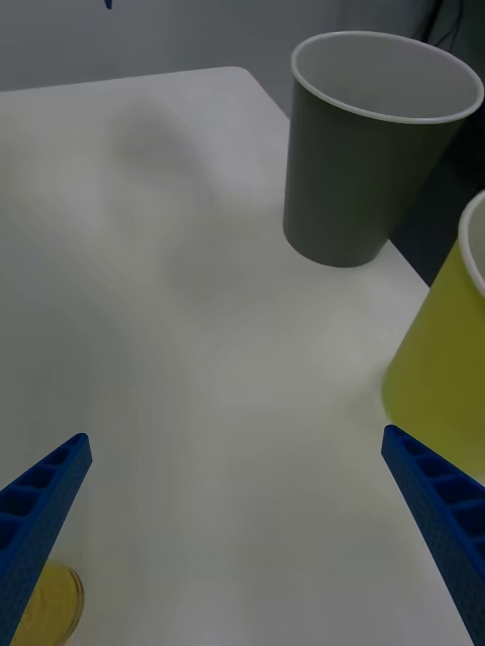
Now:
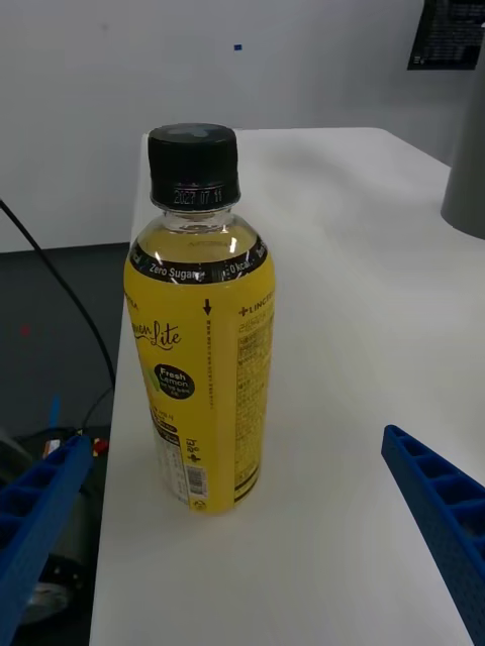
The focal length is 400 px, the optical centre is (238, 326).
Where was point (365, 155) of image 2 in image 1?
[220, 125]
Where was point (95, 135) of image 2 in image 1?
out of view
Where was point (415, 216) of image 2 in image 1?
[257, 231]
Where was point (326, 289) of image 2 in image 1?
[157, 361]
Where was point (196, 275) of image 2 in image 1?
out of view
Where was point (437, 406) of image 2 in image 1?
[234, 494]
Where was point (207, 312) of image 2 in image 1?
out of view
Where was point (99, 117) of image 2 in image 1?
out of view
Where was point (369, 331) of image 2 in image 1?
[190, 414]
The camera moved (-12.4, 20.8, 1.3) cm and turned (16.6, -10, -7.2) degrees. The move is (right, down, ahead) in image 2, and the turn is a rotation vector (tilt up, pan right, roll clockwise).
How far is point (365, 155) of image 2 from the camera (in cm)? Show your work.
Match in image 1: (220, 125)
Lens distortion: small
With the camera's turn undone = (220, 125) rotated by (-16.6, 10, 7.2) degrees = (305, 257)
Shift in y = 257 - 155 = 102 px
Pixels from centre = 257 - 326 = -69 px
Depth = (focal length * move down - pixels from centre * move ahead) / shift = (400 * 20.8 - (-69) * 1.3) / 102 = (8320 - (-89.7)) / 102 = 8409.7 / 102 = 82.4 cm
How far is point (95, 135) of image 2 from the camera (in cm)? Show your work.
Match in image 1: out of view, so can't triangulate
Depth ≈ 163.2 cm
